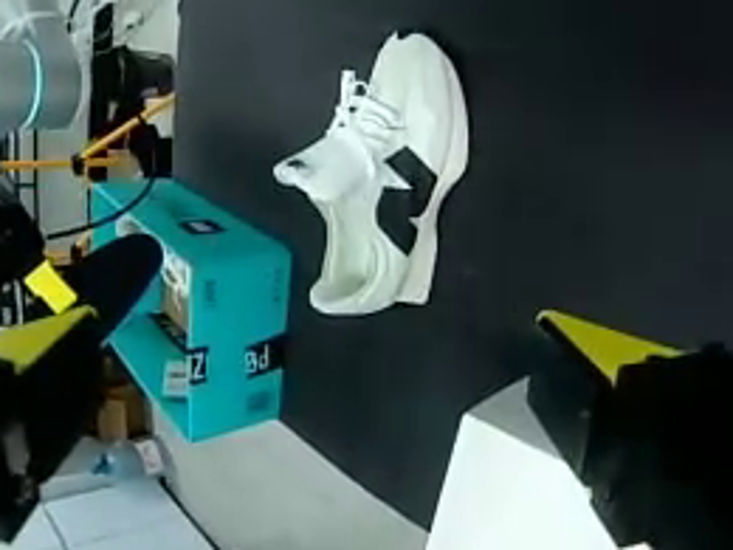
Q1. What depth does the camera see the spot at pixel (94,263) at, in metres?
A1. 0.432 m

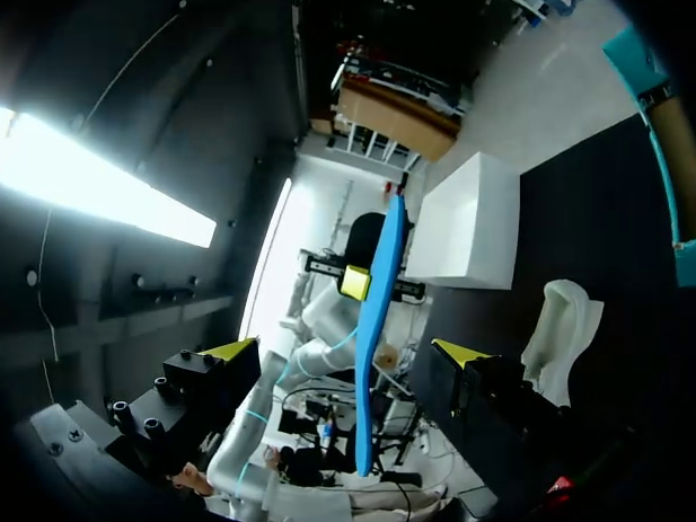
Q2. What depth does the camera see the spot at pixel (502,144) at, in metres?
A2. 1.687 m

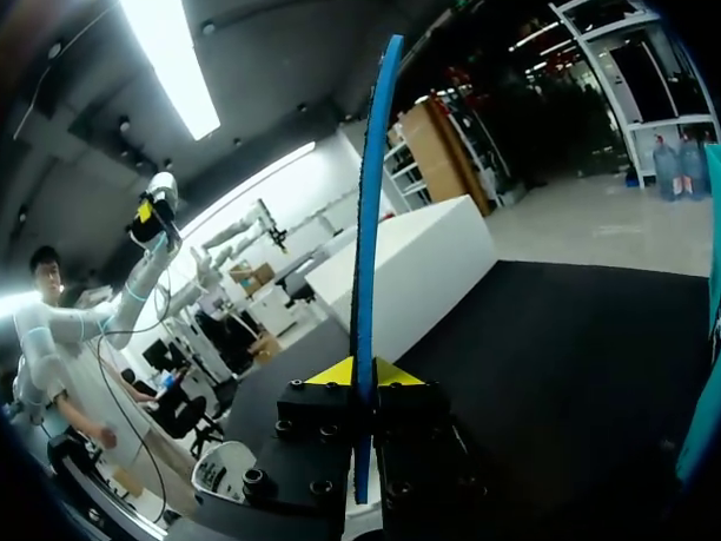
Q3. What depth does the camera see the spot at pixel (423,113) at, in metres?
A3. 2.708 m

